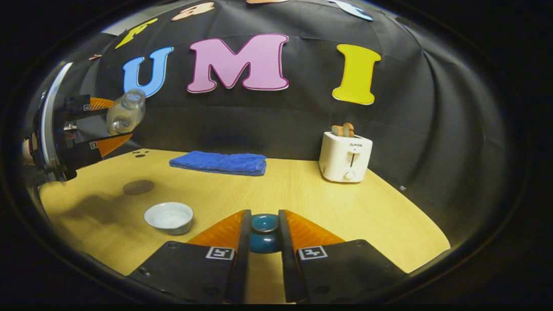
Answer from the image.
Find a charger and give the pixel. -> I can't see the charger here.
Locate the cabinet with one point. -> I can't answer that: there isn't a cabinet in the photo.
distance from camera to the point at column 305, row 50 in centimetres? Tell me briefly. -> Roughly 41 centimeters from the viewpoint.
